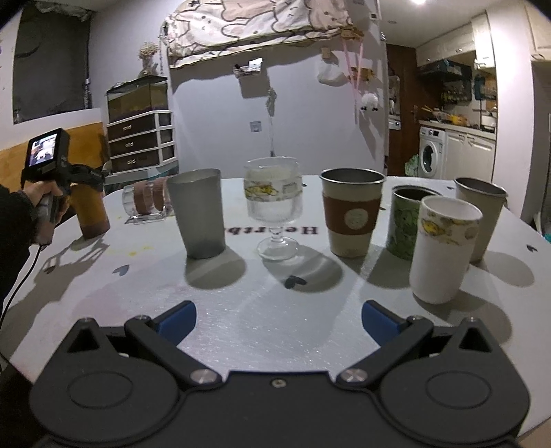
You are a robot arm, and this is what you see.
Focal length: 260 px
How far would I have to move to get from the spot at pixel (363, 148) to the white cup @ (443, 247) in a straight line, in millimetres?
approx. 1162 mm

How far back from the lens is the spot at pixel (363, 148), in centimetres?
approx. 121.8 cm

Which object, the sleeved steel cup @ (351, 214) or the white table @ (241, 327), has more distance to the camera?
the sleeved steel cup

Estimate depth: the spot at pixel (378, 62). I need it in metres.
approx. 0.987 m

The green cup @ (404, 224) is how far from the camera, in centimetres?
approx. 29.8 cm

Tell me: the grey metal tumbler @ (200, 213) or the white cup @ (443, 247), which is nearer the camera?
the white cup

